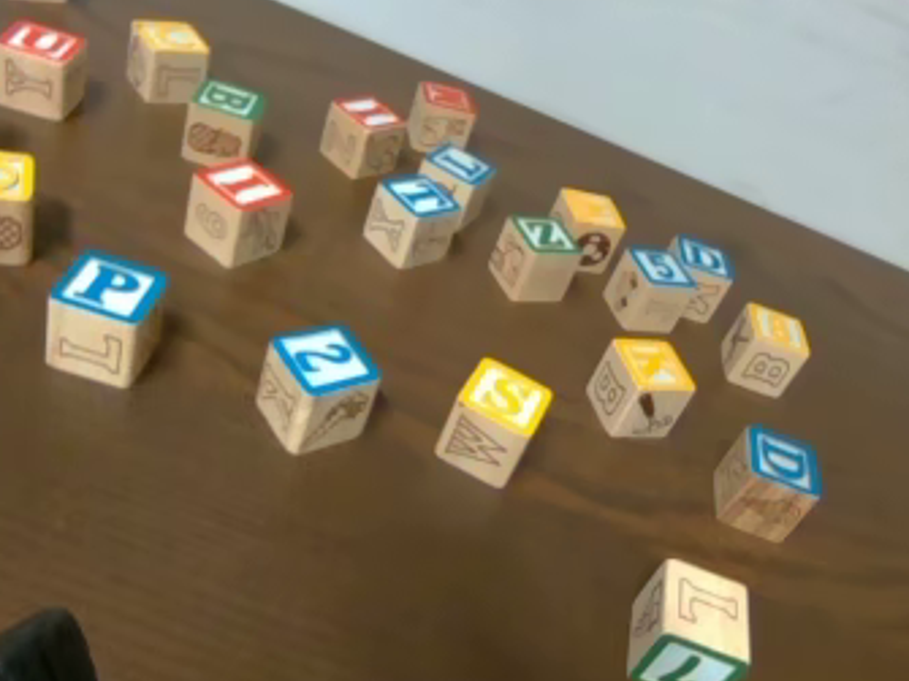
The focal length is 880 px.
Input: Which is horizontally closer to the right edge of the image, the pale-sided cube @ column 321, row 375 or the yellow-faced cube @ column 503, row 402?
Output: the yellow-faced cube
Input: If a scanner swept across the photo starting from its right edge, which would it reach first, the pale-sided cube @ column 321, row 375 or the yellow-faced cube @ column 503, row 402?
Output: the yellow-faced cube
